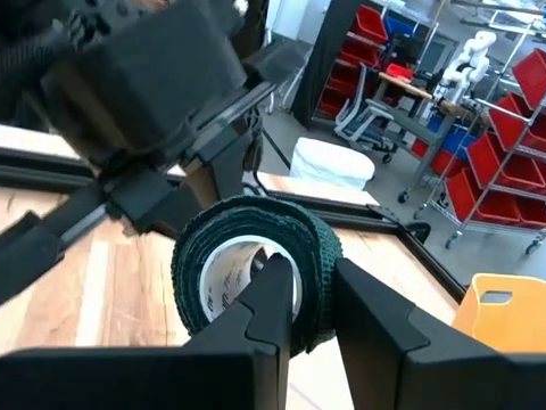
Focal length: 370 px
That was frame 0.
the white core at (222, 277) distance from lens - 0.11 metres.
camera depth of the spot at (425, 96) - 3.46 metres.
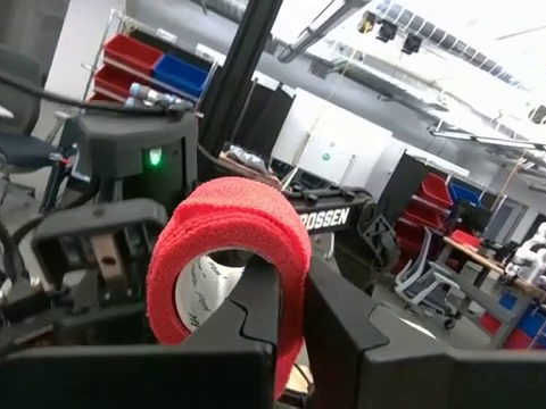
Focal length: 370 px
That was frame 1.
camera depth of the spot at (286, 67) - 4.86 metres.
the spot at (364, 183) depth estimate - 4.95 metres.
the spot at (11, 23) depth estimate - 4.17 metres.
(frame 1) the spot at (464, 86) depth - 4.38 metres.
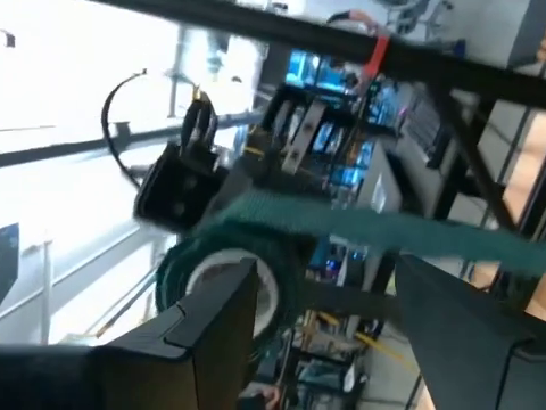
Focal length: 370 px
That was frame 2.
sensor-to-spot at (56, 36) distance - 2.61 metres.
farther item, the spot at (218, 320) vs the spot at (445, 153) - The spot at (445, 153).
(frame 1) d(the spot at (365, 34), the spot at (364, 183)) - 1.81 metres.
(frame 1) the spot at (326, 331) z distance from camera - 0.08 metres.
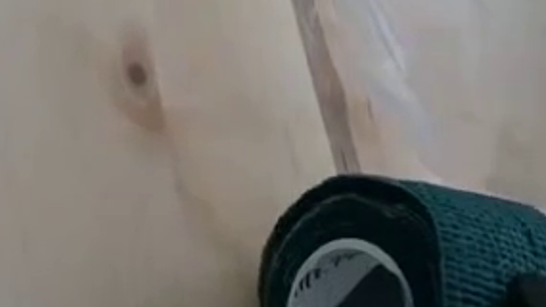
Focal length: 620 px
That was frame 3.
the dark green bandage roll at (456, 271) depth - 0.09 metres.
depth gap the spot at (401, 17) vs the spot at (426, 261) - 0.11 metres.
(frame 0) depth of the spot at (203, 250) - 0.11 metres.
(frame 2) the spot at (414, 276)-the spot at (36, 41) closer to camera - The spot at (414, 276).
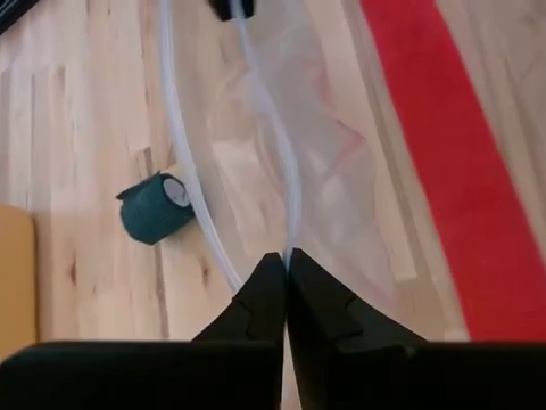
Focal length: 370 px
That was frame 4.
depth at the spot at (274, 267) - 0.09 metres.
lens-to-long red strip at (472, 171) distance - 0.25 metres.
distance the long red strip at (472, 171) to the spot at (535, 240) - 0.05 metres.
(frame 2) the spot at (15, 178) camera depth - 1.56 metres.
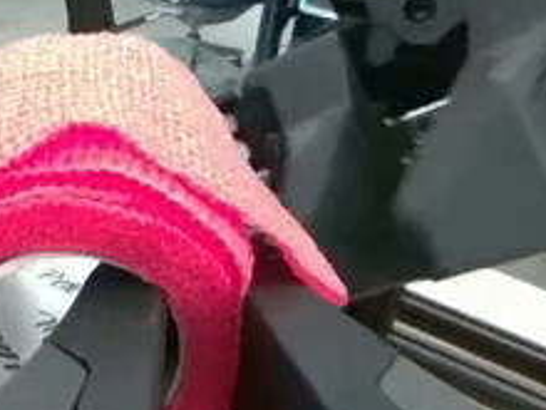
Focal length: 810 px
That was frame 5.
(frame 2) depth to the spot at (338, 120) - 0.23 metres.
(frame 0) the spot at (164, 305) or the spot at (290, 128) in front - The spot at (164, 305).
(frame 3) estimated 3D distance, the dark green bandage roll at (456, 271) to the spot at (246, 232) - 0.05 metres.
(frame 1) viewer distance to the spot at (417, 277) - 3.49 metres.
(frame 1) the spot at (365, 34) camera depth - 4.20 metres.
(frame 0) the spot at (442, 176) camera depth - 3.22 metres.
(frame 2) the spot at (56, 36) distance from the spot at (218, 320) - 3.16 metres.
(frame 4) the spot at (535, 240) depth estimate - 0.23 metres.
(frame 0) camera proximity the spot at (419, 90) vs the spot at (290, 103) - The spot at (419, 90).
